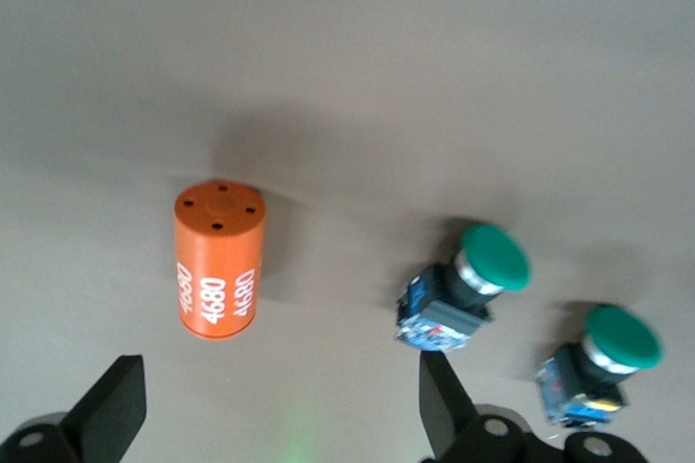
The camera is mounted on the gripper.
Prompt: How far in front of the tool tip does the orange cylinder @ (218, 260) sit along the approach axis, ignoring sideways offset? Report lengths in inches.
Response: 2.7 inches.

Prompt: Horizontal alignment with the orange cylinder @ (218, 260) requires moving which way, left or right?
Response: Left.

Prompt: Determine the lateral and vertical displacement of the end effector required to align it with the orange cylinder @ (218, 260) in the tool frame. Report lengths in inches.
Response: 1.5 inches to the left, 0.8 inches up.

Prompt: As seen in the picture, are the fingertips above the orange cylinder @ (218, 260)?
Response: No.

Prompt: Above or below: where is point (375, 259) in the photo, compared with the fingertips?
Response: Above.

